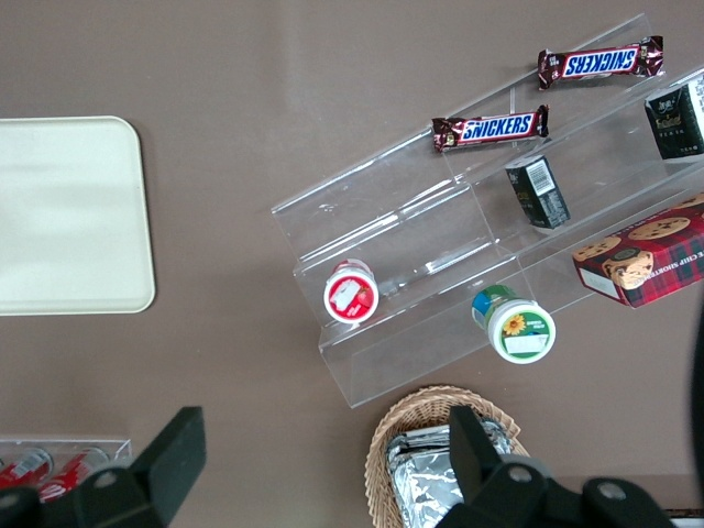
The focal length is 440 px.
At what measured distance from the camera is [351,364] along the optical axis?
56.6 centimetres

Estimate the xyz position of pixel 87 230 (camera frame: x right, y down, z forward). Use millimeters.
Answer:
(-358, -40, 580)

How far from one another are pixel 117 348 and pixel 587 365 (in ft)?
2.132

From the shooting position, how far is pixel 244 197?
1.854 ft

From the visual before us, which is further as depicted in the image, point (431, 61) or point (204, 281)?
point (204, 281)

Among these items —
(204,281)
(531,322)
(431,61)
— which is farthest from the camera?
(204,281)

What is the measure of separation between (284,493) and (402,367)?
0.287 meters

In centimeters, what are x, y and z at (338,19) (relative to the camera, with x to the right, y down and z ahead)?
(-2.5, -29.1, 52.8)

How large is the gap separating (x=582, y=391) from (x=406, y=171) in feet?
1.288

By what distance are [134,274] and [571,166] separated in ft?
1.918

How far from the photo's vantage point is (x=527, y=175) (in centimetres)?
42.5

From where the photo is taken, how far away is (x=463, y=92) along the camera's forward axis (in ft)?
1.779

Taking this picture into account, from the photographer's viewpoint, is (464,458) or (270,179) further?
(270,179)

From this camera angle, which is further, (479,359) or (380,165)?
(479,359)

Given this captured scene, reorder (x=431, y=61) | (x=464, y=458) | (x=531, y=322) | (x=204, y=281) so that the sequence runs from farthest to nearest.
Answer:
(x=204, y=281) → (x=431, y=61) → (x=531, y=322) → (x=464, y=458)

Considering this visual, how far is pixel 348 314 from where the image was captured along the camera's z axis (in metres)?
0.412

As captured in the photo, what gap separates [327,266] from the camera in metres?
0.574

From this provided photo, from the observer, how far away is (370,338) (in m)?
0.590

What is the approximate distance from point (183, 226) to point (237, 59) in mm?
220

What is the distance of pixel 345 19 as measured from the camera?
0.528m

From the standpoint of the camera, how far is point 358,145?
552 mm

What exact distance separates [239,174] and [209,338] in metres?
0.228

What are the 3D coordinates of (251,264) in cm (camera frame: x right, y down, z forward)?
(-14.3, 0.5, 58.2)
